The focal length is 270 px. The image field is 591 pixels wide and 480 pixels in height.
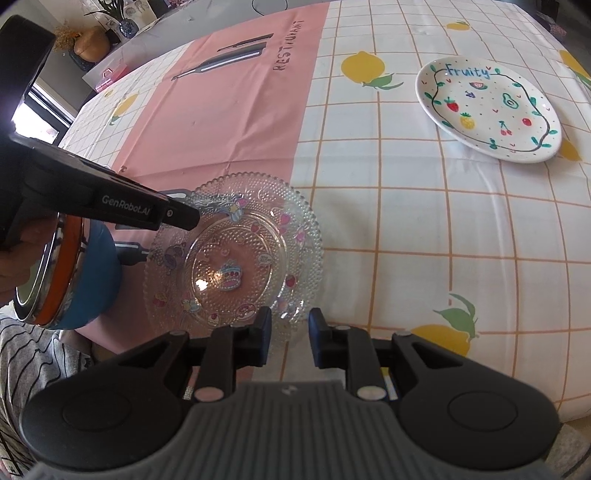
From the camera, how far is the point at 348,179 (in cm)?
19.9

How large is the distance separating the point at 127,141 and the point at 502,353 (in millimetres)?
493

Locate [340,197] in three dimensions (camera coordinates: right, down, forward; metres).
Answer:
(0.035, -0.037, 0.195)

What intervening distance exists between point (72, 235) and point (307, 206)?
18.2 centimetres

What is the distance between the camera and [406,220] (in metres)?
0.173

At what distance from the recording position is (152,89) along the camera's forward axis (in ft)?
1.295

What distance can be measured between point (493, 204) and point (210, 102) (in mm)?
319

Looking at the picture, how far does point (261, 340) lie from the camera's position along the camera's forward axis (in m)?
0.094

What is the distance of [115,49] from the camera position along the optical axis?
1420mm

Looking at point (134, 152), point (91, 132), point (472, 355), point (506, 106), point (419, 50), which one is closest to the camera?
point (472, 355)

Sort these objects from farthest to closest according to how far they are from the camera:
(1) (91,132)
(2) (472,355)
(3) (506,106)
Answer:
(1) (91,132) → (3) (506,106) → (2) (472,355)

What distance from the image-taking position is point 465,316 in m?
0.139

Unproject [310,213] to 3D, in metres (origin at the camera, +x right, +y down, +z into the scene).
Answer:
(0.012, -0.021, 0.170)

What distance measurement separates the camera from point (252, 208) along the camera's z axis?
0.184m

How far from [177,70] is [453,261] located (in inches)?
19.92

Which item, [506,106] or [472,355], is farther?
[506,106]

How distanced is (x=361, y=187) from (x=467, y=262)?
0.091 m

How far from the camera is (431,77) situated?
0.646 feet

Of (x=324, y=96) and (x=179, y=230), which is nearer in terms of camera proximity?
(x=179, y=230)

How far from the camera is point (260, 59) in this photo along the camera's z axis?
1.007 ft

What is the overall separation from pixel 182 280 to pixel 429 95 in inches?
9.73

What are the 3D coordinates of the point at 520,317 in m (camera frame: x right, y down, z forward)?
(0.143, 0.043, 0.125)
